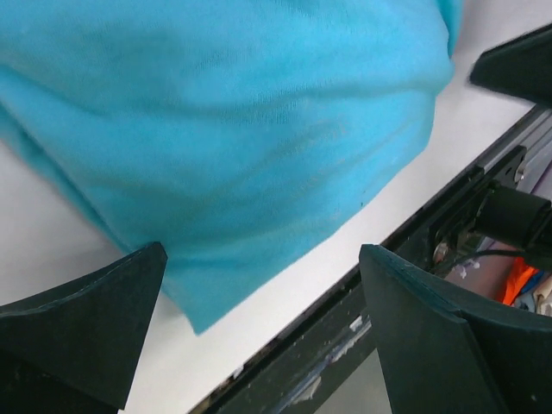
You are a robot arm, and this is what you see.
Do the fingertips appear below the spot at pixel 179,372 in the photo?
No.
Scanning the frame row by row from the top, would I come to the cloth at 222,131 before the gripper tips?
Yes.
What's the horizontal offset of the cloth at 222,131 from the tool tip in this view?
Roughly 1.5 centimeters left for the cloth at 222,131.
